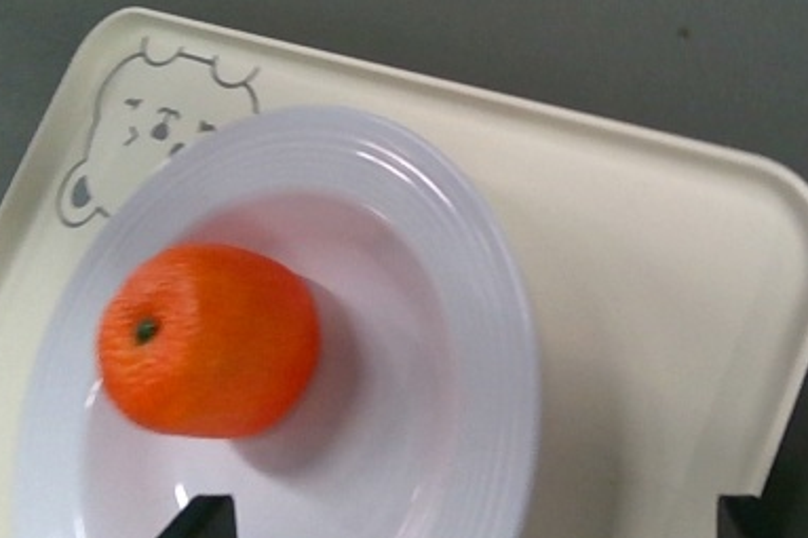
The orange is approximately 7 centimeters in width.
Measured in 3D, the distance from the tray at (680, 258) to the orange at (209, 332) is 15 centimeters.
